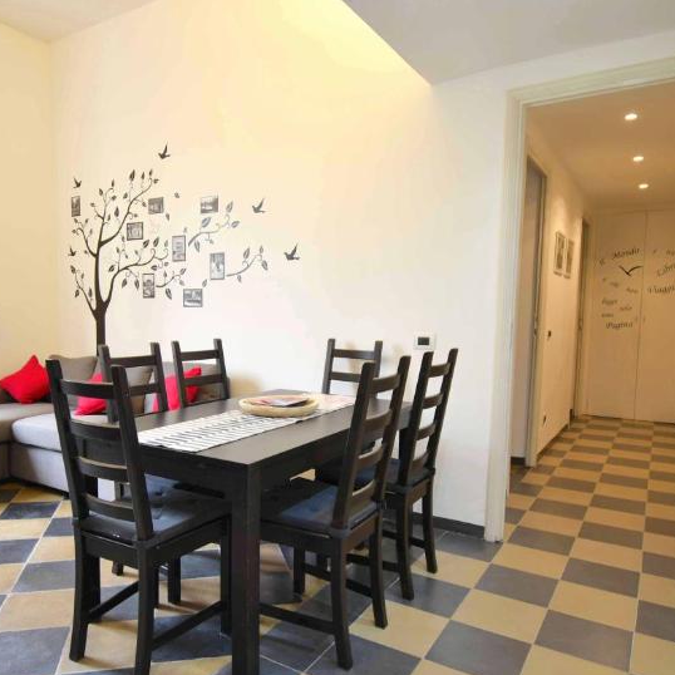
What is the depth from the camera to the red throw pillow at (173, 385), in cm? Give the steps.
Opposite edges: (199, 366), (168, 409)
Physical size across the view ≈ 32.1 cm
Size in pixels = √((199 - 168)² + (409 - 366)²) = 53 px
Focal length ≈ 580 px
Depth = focal length · physical size / size in pixels = 580 · 32.1 / 53 = 351.3 cm
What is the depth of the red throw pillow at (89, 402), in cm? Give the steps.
Opposite edges: (99, 366), (98, 414)
Physical size across the view ≈ 30.9 cm
Size in pixels = √((99 - 98)² + (414 - 366)²) = 48 px
Depth = focal length · physical size / size in pixels = 580 · 30.9 / 48 = 373.4 cm
